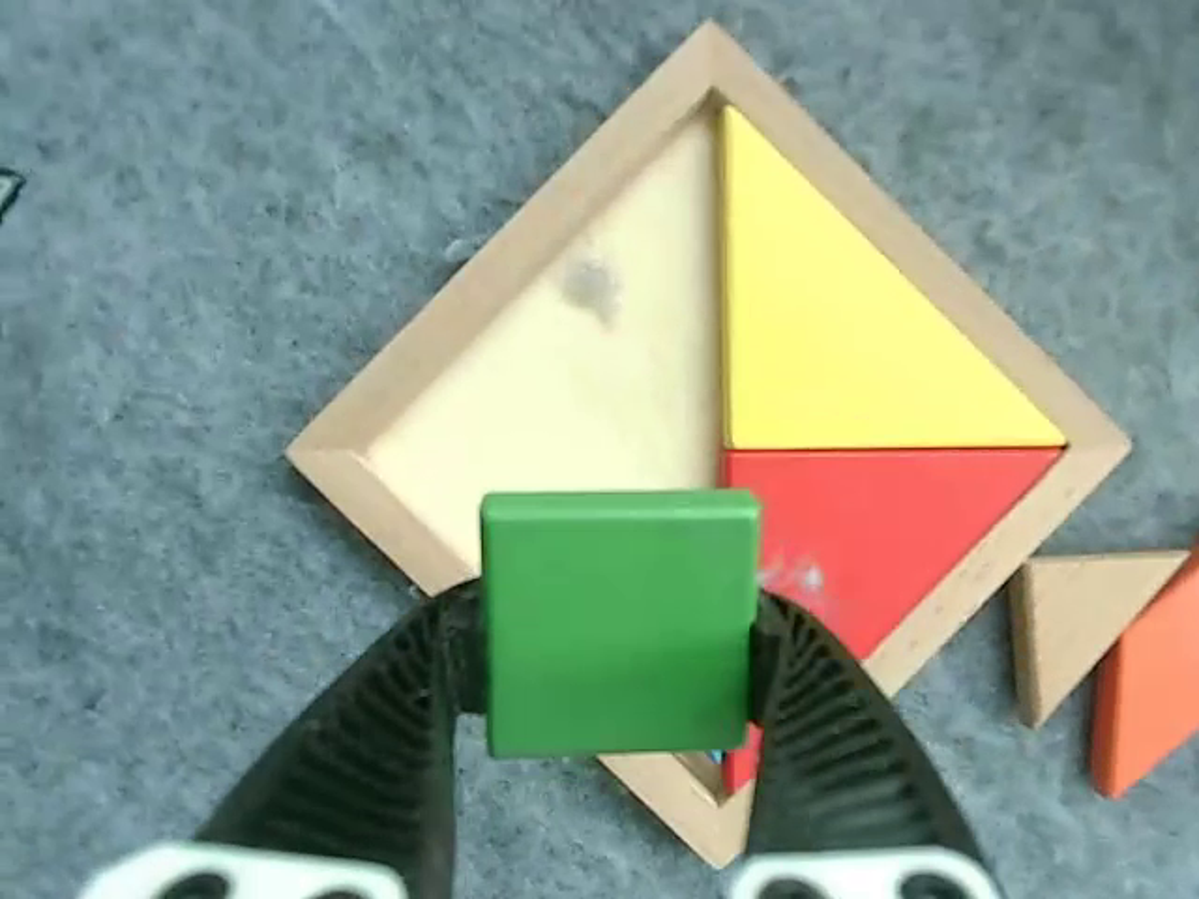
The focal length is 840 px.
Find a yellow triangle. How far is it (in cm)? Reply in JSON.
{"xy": [843, 319], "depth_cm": 16.8}
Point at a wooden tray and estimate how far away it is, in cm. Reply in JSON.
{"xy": [497, 246], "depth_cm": 16.5}
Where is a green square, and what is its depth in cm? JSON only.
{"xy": [619, 620], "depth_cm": 10.8}
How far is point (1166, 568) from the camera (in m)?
0.171
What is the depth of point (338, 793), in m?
0.082
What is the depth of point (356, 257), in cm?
17.4
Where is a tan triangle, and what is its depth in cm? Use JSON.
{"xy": [1072, 628], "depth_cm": 17.0}
